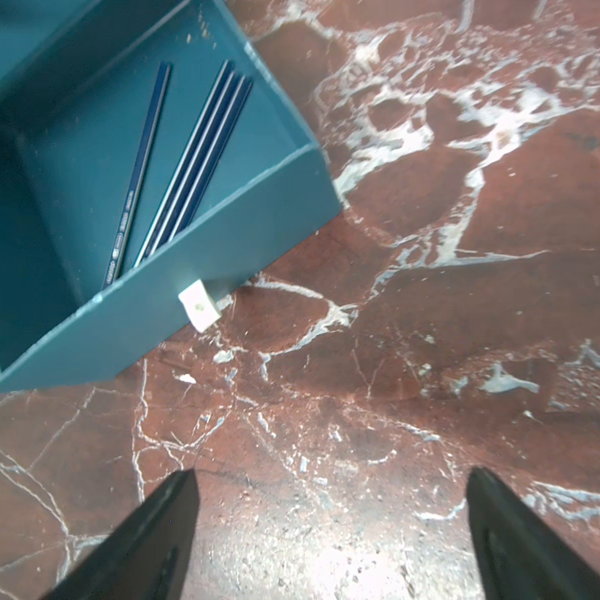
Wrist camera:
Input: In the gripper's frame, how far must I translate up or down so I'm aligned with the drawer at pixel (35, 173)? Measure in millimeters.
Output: It's 51 mm up.
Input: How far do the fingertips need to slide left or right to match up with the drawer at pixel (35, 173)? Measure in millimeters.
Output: My estimate is 223 mm to the left.
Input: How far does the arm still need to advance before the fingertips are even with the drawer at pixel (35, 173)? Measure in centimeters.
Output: Something like 20.0 cm.
